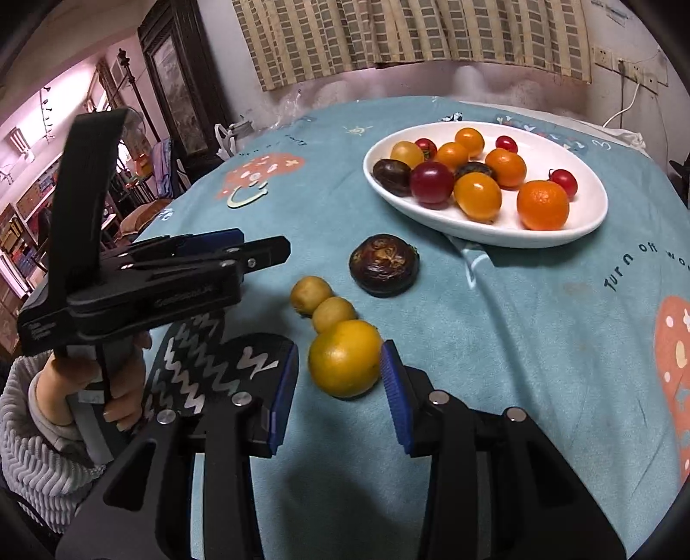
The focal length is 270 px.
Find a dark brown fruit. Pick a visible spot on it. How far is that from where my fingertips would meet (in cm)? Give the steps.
Where the fingertips would meet: at (343, 354), depth ≈ 12.9 cm
Dark brown fruit: at (384, 265), depth ≈ 16.6 cm
Forward = object depth - fingertip depth = 16.6 - 12.9 = 3.7 cm
Right of the fingertips ≈ 2.6 cm
Down from the fingertips ≈ -4.6 cm
Total distance = sqrt(forward^2 + right^2 + down^2) = sqrt(3.7^2 + 2.6^2 + (-4.6)^2) = 6.5 cm
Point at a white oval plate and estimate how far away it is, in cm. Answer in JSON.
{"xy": [542, 154], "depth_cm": 22.7}
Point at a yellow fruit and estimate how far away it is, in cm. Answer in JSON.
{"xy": [343, 354], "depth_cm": 12.1}
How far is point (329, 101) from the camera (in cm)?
107.2
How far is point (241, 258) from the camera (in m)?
0.140
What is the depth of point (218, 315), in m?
0.203
